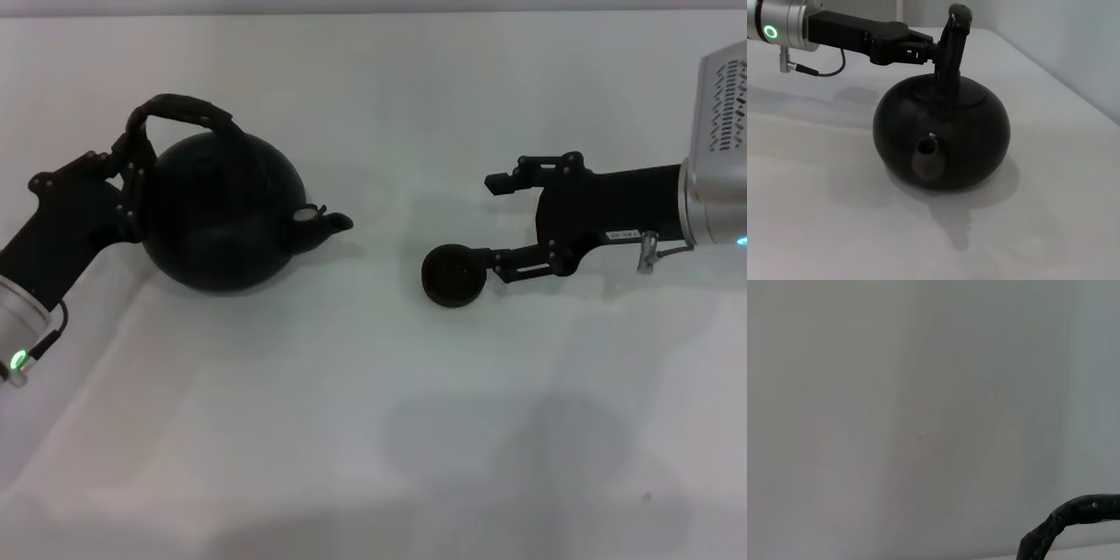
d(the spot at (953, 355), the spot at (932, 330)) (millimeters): 41
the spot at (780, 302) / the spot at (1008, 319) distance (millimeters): 276
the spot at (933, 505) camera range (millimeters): 459
